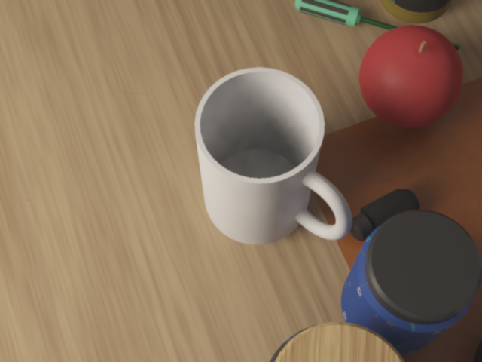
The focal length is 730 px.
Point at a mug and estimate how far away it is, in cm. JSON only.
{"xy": [262, 145], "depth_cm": 53.6}
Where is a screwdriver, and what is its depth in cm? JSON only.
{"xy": [340, 13], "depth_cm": 57.8}
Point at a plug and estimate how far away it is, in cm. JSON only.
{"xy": [382, 212], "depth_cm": 50.2}
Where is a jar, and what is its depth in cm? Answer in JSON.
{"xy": [413, 279], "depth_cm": 40.0}
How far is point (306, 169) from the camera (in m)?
0.424
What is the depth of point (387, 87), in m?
0.504
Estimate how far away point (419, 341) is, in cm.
43.6
